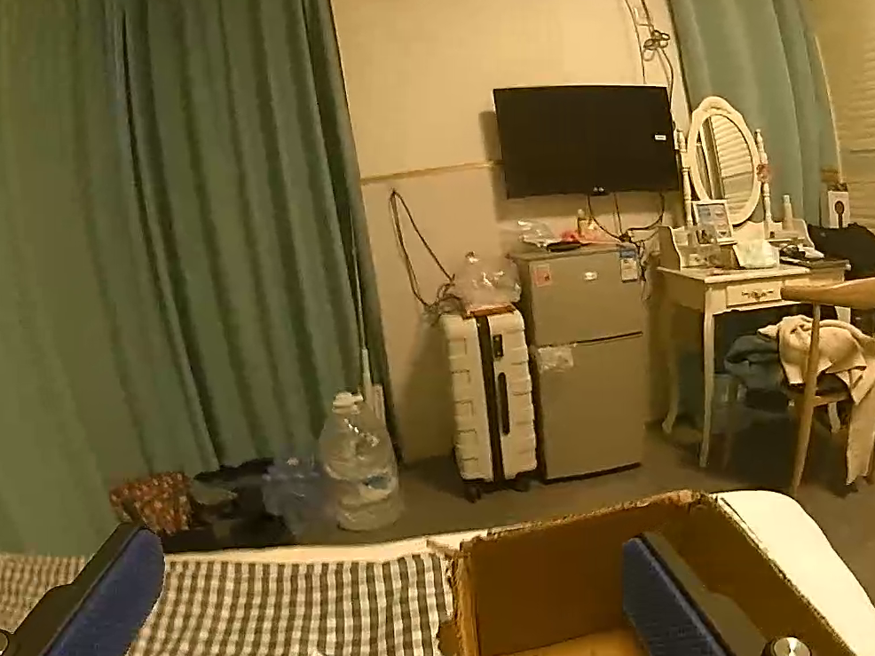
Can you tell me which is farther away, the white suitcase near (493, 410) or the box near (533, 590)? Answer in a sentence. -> Seen from the camera, of the white suitcase near (493, 410) and the box near (533, 590) the further one is the white suitcase.
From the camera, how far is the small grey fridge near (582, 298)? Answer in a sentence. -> In camera coordinates, the small grey fridge near (582, 298) has a depth of 1.69 m.
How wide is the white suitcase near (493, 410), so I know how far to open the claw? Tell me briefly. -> Measured across, the white suitcase near (493, 410) comes to 0.26 m.
